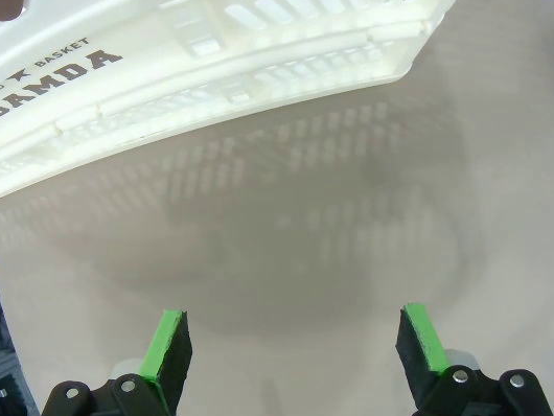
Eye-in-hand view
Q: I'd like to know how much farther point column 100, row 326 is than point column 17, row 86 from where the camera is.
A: 13.8 cm.
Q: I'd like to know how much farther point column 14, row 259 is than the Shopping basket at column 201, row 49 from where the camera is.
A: 12.4 cm.
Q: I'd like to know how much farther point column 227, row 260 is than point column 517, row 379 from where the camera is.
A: 17.2 cm.
